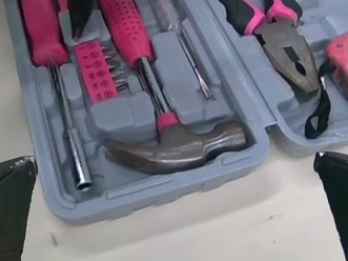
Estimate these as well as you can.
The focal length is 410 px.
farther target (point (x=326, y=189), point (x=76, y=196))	point (x=76, y=196)
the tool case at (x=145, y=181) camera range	8.4 inches
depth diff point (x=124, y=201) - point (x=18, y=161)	4.5 inches
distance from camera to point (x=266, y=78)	9.9 inches
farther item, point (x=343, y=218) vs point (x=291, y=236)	point (x=291, y=236)
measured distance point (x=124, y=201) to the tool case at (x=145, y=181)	0.6 inches
